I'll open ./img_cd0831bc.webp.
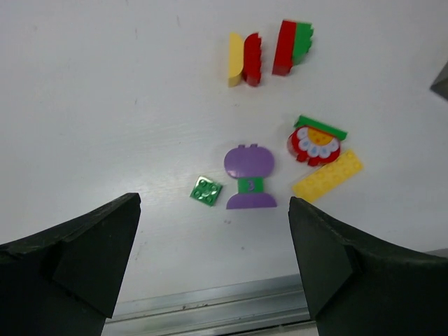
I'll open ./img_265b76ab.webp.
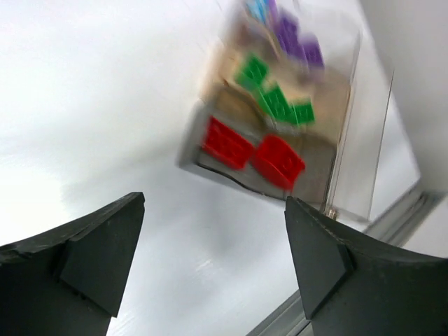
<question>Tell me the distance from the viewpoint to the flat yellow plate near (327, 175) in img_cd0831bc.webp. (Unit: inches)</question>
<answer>14.2</answer>
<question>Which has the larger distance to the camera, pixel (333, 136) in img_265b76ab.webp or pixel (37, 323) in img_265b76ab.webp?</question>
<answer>pixel (333, 136) in img_265b76ab.webp</answer>
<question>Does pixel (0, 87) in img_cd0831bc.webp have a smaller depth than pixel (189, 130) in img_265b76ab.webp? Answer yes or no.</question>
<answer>no</answer>
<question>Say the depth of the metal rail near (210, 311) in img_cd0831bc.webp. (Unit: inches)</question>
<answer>14.5</answer>
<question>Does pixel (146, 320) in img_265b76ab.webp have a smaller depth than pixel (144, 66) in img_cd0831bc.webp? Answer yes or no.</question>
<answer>yes</answer>
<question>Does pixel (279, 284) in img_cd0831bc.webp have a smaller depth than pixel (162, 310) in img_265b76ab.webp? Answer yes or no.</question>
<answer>no</answer>
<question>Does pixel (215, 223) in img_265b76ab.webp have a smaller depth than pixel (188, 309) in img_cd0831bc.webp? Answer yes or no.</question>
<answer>yes</answer>
